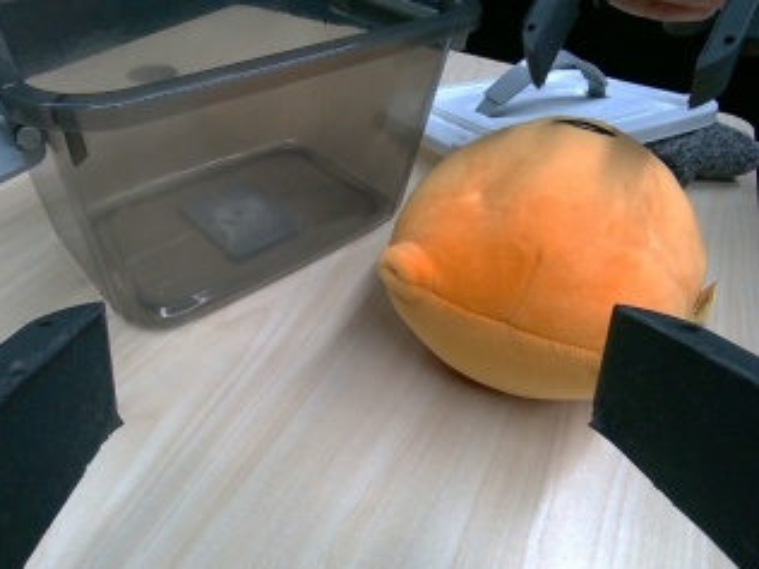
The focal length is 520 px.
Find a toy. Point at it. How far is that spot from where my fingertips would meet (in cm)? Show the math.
Where the fingertips would meet: at (351, 322), depth ≈ 11.4 cm
Toy: at (548, 262), depth ≈ 18.5 cm
Forward = object depth - fingertip depth = 18.5 - 11.4 = 7.1 cm
Right of the fingertips ≈ 7.6 cm
Down from the fingertips ≈ -1.6 cm
Distance = √(forward² + right² + down²) = √(7.1² + 7.6² + (-1.6)²) = 10.5 cm
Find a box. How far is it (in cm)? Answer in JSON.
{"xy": [217, 154], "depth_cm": 21.7}
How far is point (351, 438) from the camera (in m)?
0.23
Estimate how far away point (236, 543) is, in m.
0.19
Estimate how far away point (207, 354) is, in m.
0.26
